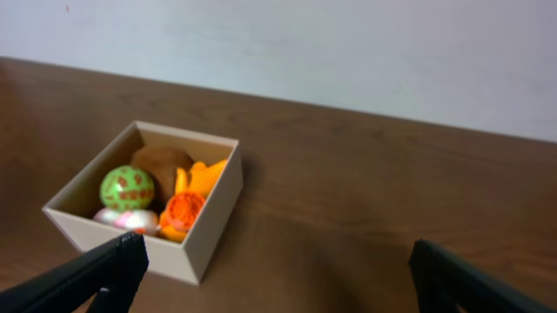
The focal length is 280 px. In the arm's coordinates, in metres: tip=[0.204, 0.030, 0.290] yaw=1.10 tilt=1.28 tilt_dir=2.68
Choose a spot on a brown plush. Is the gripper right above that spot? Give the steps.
Brown plush: pixel (157, 160)
Spot straight below the gripper: below the picture
Error right in the picture ≈ -0.184 m
Error up in the picture ≈ 0.265 m
Picture right, in the arm's axes = (cos(yaw), sin(yaw)) = (cos(1.10), sin(1.10)) = (0.454, 0.891)
Picture up, in the arm's axes = (-sin(yaw), cos(yaw)) = (-0.891, 0.454)
Move = error right × picture right + error up × picture up = -0.184 × (0.454, 0.891) + 0.265 × (-0.891, 0.454) = (-0.320, -0.044) m
New position = tip + move = (0.204, 0.030) + (-0.320, -0.044) = (-0.116, -0.014) m
Distance to move = √((-0.320)² + (-0.044)²) = 0.323 m
Lined up (within 0.02 m)? 0.323 ≥ 0.02, so no
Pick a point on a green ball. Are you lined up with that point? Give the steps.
Green ball: pixel (126, 186)
Spot straight below the gripper: below the picture
Error right in the picture ≈ -0.202 m
Error up in the picture ≈ 0.201 m
Picture right, in the arm's axes = (cos(yaw), sin(yaw)) = (cos(1.10), sin(1.10)) = (0.454, 0.891)
Picture up, in the arm's axes = (-sin(yaw), cos(yaw)) = (-0.891, 0.454)
Move = error right × picture right + error up × picture up = -0.202 × (0.454, 0.891) + 0.201 × (-0.891, 0.454) = (-0.271, -0.089) m
New position = tip + move = (0.204, 0.030) + (-0.271, -0.089) = (-0.067, -0.059) m
Distance to move = √((-0.271)² + (-0.089)²) = 0.285 m
Lined up (within 0.02 m)? 0.285 ≥ 0.02, so no
